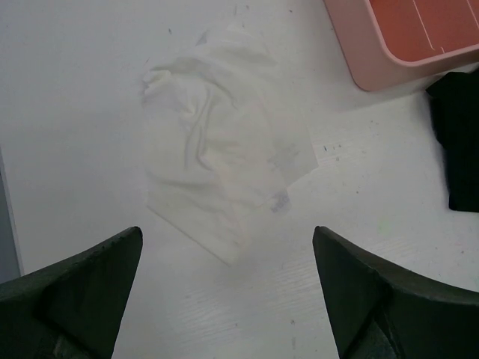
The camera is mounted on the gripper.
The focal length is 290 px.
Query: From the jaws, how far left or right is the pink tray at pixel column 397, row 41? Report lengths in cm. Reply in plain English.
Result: Laterally, the pink tray at pixel column 397, row 41 lies away from the gripper tips by 19.8 centimetres to the right.
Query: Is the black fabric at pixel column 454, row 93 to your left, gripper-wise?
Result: No
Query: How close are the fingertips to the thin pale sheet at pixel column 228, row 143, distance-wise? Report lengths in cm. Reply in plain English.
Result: The distance from the fingertips to the thin pale sheet at pixel column 228, row 143 is 20.1 centimetres.
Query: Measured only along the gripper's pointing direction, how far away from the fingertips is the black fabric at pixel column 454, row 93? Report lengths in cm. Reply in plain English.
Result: The approach-axis offset between the TCP and the black fabric at pixel column 454, row 93 is 22.8 centimetres.
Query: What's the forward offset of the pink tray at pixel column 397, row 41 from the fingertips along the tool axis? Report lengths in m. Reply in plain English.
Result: Projected onto the approach axis, the distance from the fingertips to the pink tray at pixel column 397, row 41 comes to 0.283 metres.
